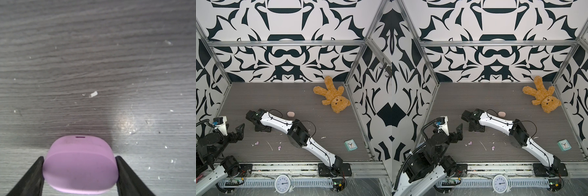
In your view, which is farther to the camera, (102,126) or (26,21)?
(102,126)

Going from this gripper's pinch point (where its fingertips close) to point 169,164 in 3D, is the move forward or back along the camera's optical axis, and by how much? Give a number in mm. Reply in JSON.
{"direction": "forward", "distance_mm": 26}

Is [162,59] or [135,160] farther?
[135,160]

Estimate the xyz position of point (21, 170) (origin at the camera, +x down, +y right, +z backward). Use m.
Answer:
(0.075, -0.084, -0.109)

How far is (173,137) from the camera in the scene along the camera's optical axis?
0.110m

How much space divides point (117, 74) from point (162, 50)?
0.110 feet

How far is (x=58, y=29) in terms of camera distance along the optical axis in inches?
2.98

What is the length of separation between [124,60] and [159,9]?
0.035 meters

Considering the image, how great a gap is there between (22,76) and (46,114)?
0.036 meters

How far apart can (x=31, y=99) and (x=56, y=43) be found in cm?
4.9

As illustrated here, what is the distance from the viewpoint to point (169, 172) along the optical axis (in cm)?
12.1

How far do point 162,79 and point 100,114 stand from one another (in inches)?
2.14

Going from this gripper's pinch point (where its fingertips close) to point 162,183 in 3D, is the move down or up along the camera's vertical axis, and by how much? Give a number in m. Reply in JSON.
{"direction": "down", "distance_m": 0.032}

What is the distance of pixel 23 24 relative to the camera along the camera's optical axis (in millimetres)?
72

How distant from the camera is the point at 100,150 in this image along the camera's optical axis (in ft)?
0.275

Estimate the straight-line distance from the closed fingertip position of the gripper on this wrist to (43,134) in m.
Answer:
0.041

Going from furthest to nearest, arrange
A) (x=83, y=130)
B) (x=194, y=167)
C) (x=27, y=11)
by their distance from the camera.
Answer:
(x=194, y=167), (x=83, y=130), (x=27, y=11)

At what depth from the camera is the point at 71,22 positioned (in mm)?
76

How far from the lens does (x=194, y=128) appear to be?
10.8 cm

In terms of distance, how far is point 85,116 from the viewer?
0.097 m

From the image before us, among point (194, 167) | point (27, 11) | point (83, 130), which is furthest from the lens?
point (194, 167)

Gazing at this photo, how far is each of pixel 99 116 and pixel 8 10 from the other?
0.330 feet

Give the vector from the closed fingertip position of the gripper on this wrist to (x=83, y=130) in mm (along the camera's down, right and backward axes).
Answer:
(-23, 2, -8)

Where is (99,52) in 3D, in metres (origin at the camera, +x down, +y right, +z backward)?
(-0.031, 0.000, -0.083)

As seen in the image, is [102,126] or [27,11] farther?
[102,126]

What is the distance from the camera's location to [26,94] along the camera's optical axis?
3.40 inches

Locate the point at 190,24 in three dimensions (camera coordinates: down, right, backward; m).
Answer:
(-0.046, 0.060, -0.084)
